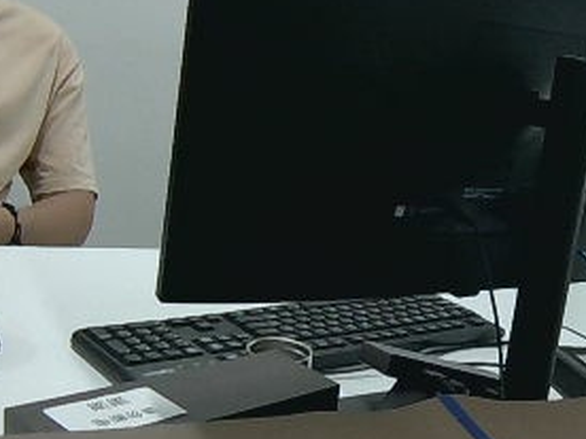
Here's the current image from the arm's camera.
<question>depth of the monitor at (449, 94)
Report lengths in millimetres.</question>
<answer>Roughly 732 mm.</answer>
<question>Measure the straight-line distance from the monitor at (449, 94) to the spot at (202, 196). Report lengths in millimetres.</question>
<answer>Roughly 201 mm.</answer>
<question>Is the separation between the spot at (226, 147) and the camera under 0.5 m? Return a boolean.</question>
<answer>False</answer>
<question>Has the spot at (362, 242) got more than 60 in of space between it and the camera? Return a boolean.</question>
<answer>False</answer>
